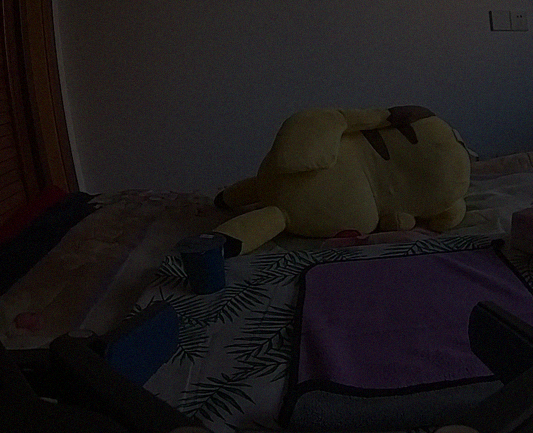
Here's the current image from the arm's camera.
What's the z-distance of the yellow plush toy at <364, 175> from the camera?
75.5 cm
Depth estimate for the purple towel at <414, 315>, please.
47.1 cm
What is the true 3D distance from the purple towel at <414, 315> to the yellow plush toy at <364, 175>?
33.6 cm
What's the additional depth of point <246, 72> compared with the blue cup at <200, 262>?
114.8 cm
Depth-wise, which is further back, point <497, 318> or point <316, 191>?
Point <316, 191>
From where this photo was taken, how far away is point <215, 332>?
50.4 cm
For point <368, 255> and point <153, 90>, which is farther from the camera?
Point <153, 90>
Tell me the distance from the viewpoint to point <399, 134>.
75.7 cm
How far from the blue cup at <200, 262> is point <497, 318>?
49.6 cm
